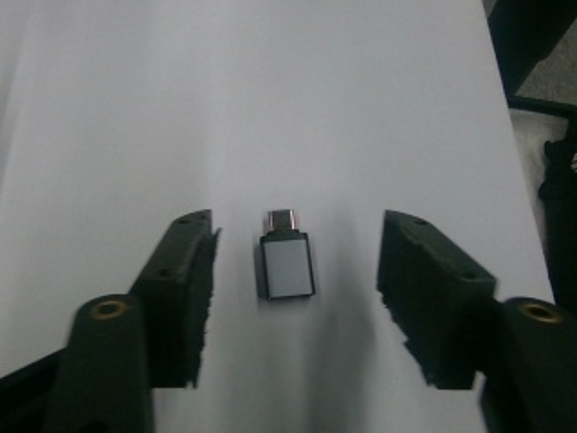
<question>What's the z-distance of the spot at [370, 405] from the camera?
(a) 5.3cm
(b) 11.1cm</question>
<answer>b</answer>
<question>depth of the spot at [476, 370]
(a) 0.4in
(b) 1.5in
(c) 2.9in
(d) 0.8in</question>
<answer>c</answer>
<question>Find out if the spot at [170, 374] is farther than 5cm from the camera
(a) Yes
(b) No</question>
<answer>a</answer>
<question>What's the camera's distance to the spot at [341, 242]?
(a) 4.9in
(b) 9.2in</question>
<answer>a</answer>
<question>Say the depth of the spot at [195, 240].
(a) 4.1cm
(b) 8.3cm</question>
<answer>b</answer>
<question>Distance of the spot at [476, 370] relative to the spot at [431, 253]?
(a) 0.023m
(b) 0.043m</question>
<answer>a</answer>
